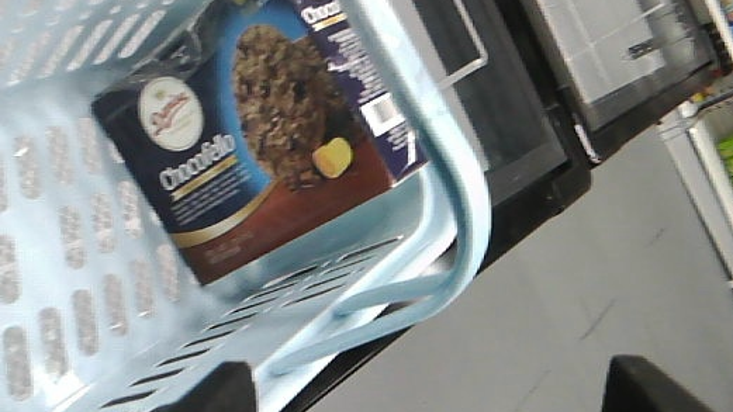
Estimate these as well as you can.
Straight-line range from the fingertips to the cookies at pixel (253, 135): 26cm.
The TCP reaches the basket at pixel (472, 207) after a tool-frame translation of 1cm right, 1cm up and 8cm forward.
